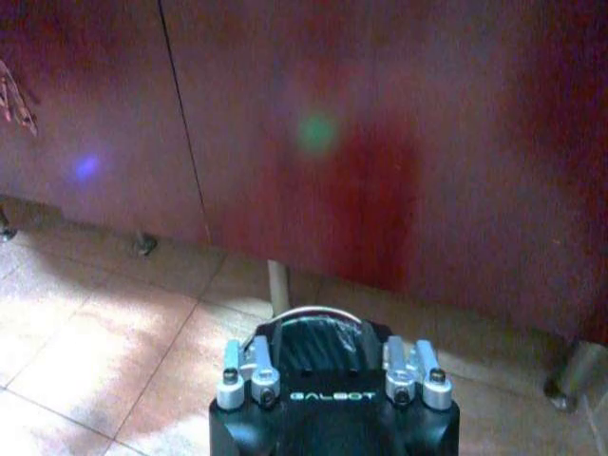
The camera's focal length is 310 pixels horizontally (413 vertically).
Can you tell if the surface at (459, 194) is closer to the camera than the surface at (283, 289)? Yes.
How far into the scene is the surface at (438, 200), counting from the camera? In cm, please. Tell me briefly. It's 45.6 centimetres away.
Depth check: is the surface at (217, 59) in front of the surface at (505, 398) from the camera's point of view? Yes.
Please compute the straight-line distance between the surface at (217, 59) and the surface at (505, 398). In cm, please. Tell me briefly. roughly 74.4 centimetres
